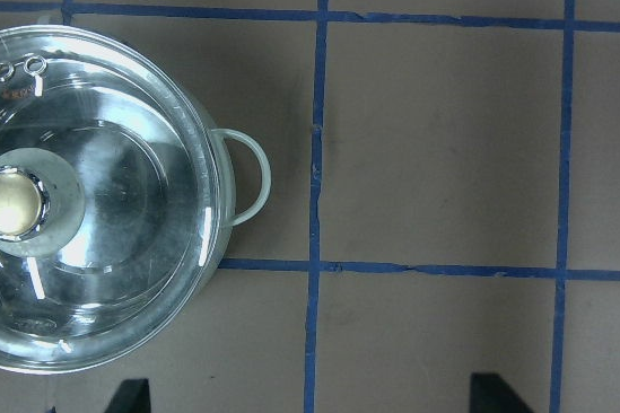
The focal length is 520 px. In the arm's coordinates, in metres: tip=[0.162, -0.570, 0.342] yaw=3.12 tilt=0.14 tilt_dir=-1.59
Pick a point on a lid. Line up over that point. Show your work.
Lid: pixel (63, 213)
Where the gripper would land: (282, 275)
Gap right in the image ≈ -0.140 m
Gap up in the image ≈ 0.060 m
Image right, in the arm's axes = (cos(yaw), sin(yaw)) = (cos(3.12), sin(3.12)) = (-1.000, 0.022)
Image up, in the arm's axes = (-sin(yaw), cos(yaw)) = (-0.022, -1.000)
Move = gap right · image right + gap up · image up = -0.140 · (-1.000, 0.022) + 0.060 · (-0.022, -1.000) = (0.139, -0.063) m
Target = tip + move = (0.162, -0.570) + (0.139, -0.063) = (0.301, -0.633) m
Distance to move = √(0.139² + (-0.063)²) = 0.153 m
Lined up to begin with (within 0.02 m)? 0.153 ≥ 0.02, so no
